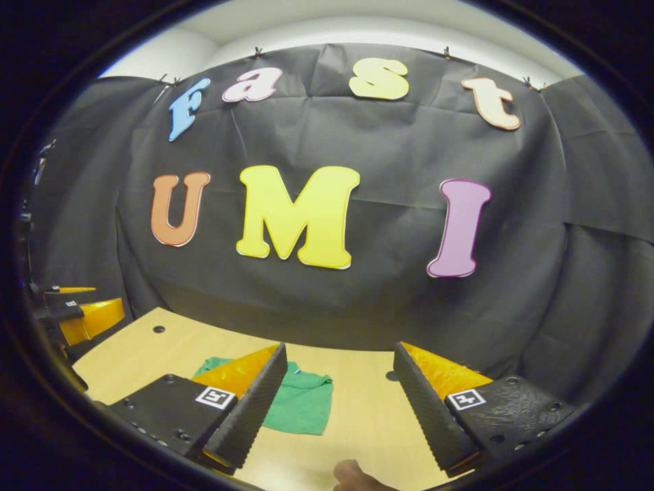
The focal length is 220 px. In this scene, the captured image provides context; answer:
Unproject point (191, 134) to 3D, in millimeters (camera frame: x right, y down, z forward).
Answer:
(-525, -481, 601)

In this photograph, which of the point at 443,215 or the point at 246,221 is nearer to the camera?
the point at 443,215

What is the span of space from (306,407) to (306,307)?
346 millimetres

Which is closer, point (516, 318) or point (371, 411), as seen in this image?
point (371, 411)

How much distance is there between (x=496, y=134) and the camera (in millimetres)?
458

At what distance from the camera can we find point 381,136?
1.781ft

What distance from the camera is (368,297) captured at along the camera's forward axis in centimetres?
61.4

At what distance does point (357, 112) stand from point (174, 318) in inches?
44.14

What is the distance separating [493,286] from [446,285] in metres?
0.17

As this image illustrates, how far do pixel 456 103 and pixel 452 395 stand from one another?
2.771 ft

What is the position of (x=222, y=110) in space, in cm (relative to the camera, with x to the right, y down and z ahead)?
(-39.5, -56.1, 57.7)

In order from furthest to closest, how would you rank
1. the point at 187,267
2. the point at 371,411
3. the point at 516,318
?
1. the point at 187,267
2. the point at 516,318
3. the point at 371,411

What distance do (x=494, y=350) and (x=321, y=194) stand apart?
32.62 inches

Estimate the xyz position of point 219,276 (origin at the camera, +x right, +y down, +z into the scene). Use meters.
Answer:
(-0.363, 0.115, 0.662)

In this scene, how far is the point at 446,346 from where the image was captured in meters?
0.59

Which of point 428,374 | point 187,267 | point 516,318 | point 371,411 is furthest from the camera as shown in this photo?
point 187,267

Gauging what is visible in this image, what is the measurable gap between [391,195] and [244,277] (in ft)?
1.71

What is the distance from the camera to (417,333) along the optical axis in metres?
0.64

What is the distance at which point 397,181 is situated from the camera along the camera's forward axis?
551mm

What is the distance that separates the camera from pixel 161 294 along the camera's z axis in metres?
0.72

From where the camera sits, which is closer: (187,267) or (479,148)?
(479,148)

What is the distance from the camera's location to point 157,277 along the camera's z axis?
2.314 feet

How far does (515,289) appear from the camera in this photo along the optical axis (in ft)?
1.59
